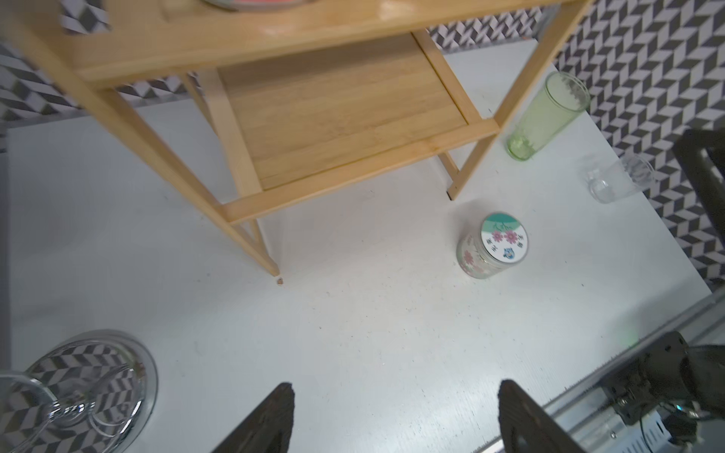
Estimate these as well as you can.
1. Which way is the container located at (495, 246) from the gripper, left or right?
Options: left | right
right
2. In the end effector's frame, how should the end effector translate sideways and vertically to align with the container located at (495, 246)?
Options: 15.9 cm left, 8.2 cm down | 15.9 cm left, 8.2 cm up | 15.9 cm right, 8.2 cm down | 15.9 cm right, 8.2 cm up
15.9 cm right, 8.2 cm down
